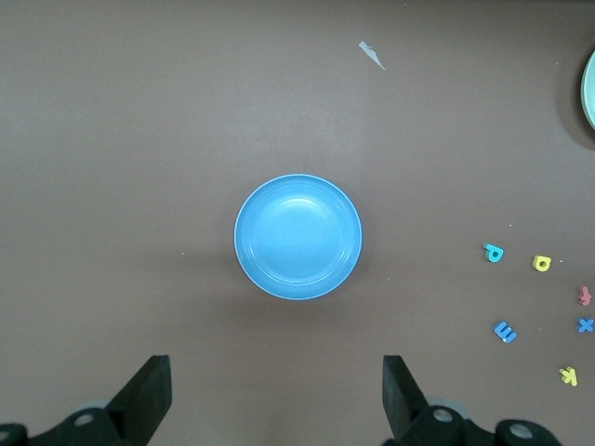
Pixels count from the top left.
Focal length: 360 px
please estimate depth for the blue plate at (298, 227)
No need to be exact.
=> 0.58 m.
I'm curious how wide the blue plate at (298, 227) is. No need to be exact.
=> 0.20 m.
